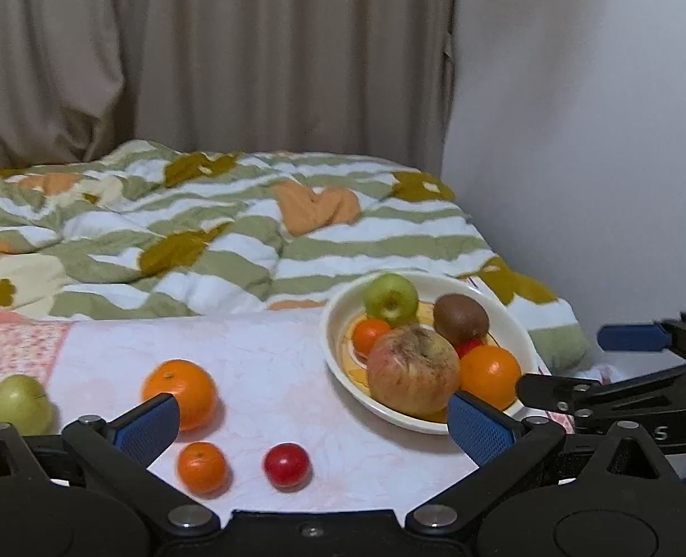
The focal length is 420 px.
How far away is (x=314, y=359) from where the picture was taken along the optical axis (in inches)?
14.46

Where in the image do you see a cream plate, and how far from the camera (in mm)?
(332, 323), 370 mm

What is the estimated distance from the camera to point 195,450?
9.72 inches

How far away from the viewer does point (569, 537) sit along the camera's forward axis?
49 mm

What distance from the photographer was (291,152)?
1.452m

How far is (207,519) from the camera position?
5.7cm

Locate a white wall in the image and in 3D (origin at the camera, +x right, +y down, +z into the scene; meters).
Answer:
(620, 108), at (0.564, -0.349, 0.652)

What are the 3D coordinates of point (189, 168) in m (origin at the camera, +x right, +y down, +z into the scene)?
(-0.445, -0.328, 1.135)

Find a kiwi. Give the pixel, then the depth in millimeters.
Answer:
(459, 315), 376 millimeters

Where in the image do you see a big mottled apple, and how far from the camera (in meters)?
[413, 380], 0.276 meters

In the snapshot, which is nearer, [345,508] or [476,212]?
[345,508]

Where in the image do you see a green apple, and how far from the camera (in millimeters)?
[21,403], 233 millimeters

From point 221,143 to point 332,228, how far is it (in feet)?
2.346

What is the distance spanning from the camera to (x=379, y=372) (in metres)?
0.287

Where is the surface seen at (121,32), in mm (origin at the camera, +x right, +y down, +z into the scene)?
(-680, -798, 1017)

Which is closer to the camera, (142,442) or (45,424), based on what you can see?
(142,442)

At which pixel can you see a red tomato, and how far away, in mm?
(286, 465), 256 mm

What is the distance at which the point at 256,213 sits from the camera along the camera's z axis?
864 mm

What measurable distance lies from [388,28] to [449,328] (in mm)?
1264

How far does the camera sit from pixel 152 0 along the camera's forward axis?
0.988 metres

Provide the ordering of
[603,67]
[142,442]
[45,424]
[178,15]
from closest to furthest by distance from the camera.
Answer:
[142,442] < [45,424] < [603,67] < [178,15]

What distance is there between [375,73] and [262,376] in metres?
1.322

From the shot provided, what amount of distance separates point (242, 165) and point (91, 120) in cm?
55.4
